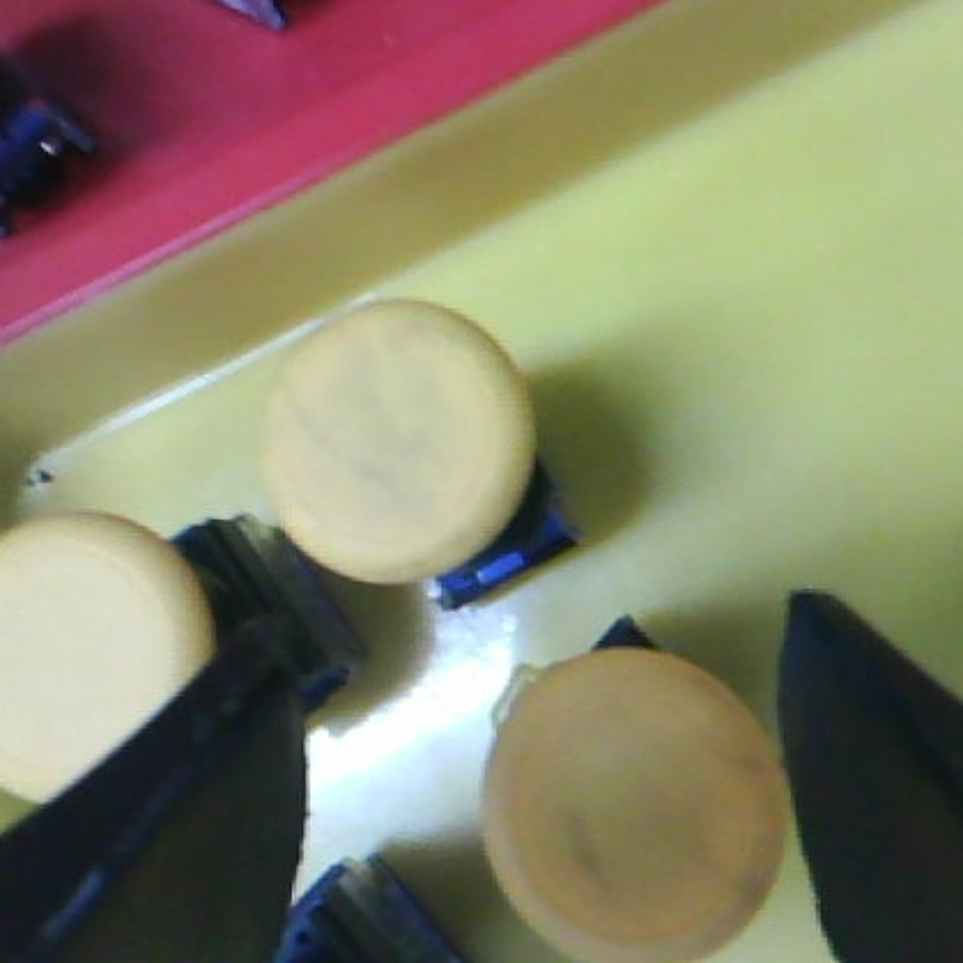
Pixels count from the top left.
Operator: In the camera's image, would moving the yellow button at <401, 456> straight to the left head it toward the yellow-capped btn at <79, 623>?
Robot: Yes.
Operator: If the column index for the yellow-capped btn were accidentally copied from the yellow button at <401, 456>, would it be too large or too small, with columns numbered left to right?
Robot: Too large.
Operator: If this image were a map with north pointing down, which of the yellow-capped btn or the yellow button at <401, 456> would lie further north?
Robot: The yellow-capped btn.
